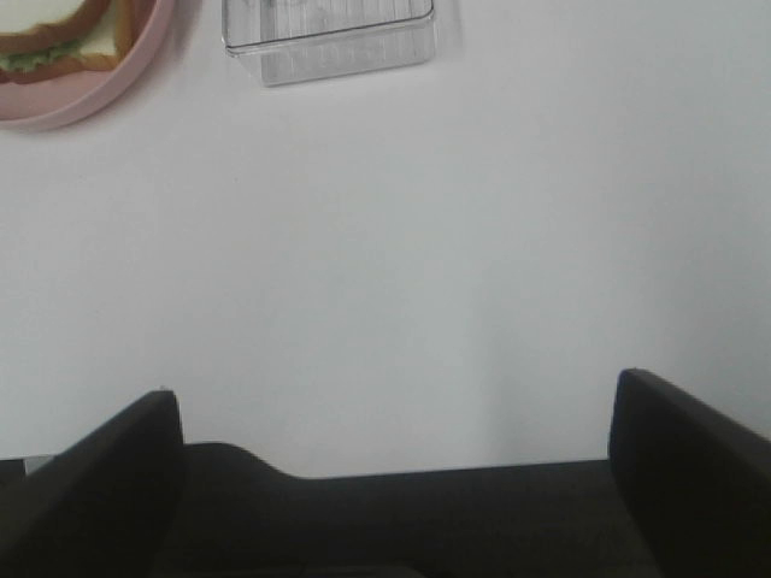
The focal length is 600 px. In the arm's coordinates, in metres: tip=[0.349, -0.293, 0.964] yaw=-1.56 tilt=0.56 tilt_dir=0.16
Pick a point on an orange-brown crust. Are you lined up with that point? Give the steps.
Orange-brown crust: pixel (41, 36)
Going straight down, the gripper lands at: (414, 395)
Error right in the image: about -0.244 m
Error up in the image: about 0.233 m
Image right, in the arm's axes = (cos(yaw), sin(yaw)) = (cos(-1.56), sin(-1.56)) = (0.011, -1.000)
Image up, in the arm's axes = (-sin(yaw), cos(yaw)) = (1.000, 0.011)
Move = error right * image right + error up * image up = -0.244 * (0.011, -1.000) + 0.233 * (1.000, 0.011) = (0.230, 0.247) m
New position = tip + move = (0.349, -0.293) + (0.230, 0.247) = (0.579, -0.046) m
Length of the move = sqrt(0.230^2 + 0.247^2) = 0.338 m
Lined up (within 0.02 m)? 0.338 >= 0.02, so no
